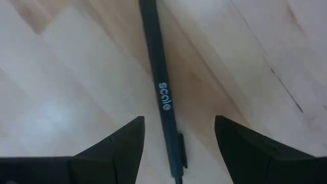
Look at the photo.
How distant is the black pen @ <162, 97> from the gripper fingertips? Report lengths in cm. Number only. 2.0
